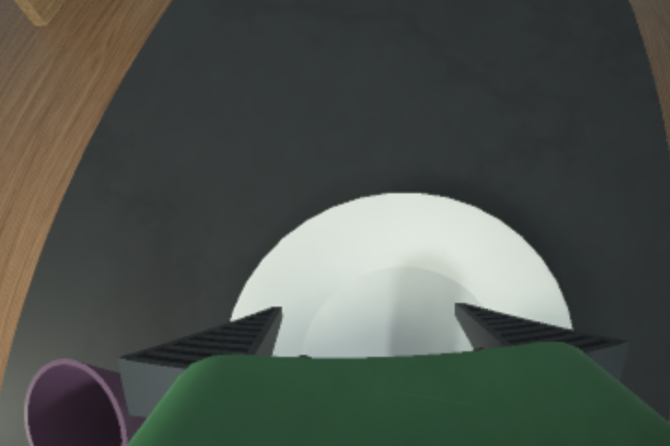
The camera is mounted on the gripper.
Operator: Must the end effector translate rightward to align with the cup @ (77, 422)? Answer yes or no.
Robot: no
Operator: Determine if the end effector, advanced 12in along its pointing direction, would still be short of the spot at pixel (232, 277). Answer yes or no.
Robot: no
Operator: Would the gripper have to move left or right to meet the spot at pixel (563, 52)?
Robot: The answer is right.
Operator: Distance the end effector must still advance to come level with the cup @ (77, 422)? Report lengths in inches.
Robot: That'd be 1.5in.
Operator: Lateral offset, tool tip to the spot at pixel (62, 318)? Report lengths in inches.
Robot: About 9.2in to the left, I think.
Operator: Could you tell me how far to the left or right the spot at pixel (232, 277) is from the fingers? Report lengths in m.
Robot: Something like 0.084m to the left.
